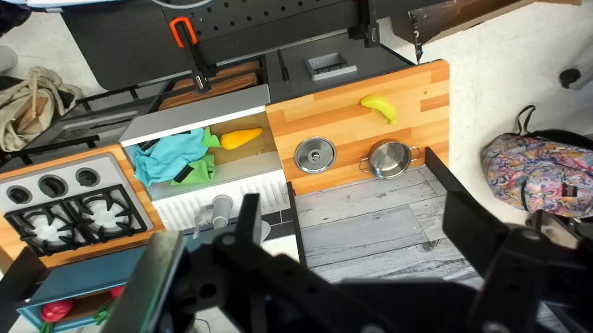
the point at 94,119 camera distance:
43 in
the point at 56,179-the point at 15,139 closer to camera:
The point at 56,179
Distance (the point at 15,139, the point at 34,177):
24 in
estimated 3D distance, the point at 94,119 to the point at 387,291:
48 in
